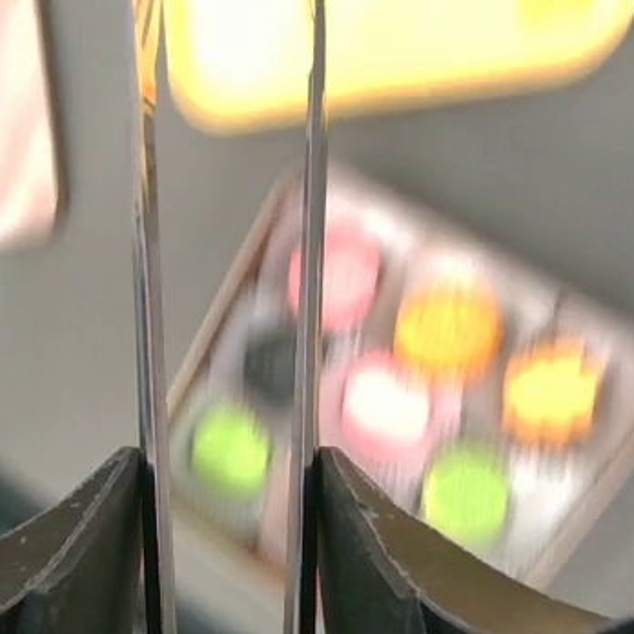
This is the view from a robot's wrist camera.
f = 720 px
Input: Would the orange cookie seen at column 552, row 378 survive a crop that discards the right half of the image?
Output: no
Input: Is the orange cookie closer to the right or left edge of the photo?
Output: right
